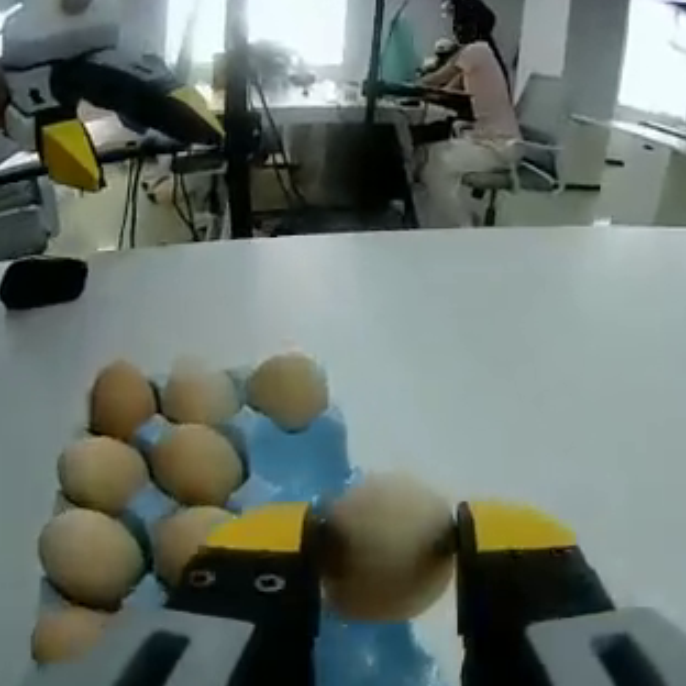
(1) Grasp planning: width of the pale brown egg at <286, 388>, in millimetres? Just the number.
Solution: 39
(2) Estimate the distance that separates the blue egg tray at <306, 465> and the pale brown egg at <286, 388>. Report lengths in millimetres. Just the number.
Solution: 39
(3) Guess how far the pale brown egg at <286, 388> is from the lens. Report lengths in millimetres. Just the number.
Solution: 222
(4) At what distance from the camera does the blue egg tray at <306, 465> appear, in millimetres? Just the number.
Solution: 209
